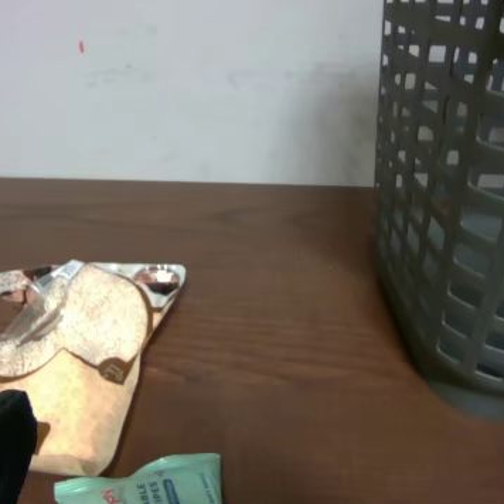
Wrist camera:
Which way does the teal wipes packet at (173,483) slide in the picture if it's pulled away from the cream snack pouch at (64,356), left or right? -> right
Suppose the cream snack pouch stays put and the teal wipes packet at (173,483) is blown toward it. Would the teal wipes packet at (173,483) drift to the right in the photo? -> no
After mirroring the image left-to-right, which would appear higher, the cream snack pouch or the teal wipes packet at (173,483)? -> the cream snack pouch
